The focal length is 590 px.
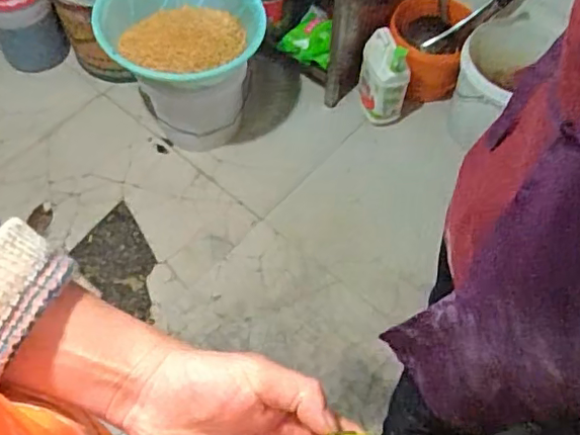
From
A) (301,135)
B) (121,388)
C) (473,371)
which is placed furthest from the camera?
(301,135)

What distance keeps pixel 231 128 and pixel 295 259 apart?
1.189ft

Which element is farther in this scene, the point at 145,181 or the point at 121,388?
the point at 145,181

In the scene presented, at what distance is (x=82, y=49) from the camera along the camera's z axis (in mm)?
1539

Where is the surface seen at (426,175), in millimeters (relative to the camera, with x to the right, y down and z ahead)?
(332, -102, 1420)

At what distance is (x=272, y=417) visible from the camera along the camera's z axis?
1.056 ft

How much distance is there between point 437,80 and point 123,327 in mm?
1278

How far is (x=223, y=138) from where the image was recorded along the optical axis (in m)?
1.45

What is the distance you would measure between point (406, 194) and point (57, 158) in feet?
2.92

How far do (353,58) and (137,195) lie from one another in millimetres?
649

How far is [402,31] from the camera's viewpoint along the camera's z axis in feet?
5.05

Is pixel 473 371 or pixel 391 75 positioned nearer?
pixel 473 371

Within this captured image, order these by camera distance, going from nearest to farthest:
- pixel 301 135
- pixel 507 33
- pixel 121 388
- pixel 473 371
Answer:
pixel 121 388 < pixel 473 371 < pixel 507 33 < pixel 301 135

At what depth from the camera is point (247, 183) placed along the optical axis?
1.48 m

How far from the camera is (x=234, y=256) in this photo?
4.485 feet

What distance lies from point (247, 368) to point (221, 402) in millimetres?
22

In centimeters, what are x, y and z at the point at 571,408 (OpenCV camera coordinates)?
(24.9, 16.9, 51.5)

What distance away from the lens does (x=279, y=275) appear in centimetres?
136.0

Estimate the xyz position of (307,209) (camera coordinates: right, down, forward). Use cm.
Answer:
(4.2, -1.9, 143.3)

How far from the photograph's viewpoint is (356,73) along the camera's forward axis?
152.4 centimetres

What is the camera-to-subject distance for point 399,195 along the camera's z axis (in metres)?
1.41

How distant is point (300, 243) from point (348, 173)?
0.22 metres

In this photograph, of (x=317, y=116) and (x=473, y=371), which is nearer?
(x=473, y=371)
